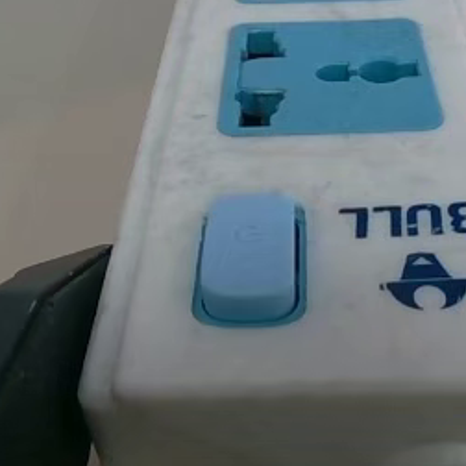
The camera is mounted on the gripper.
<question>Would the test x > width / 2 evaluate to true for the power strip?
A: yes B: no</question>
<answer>A</answer>
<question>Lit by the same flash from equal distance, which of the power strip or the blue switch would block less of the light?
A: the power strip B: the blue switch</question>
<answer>B</answer>
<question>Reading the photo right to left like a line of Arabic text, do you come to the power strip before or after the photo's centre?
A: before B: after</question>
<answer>A</answer>
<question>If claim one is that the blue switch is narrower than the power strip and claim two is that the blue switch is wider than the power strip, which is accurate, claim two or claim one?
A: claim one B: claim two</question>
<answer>A</answer>
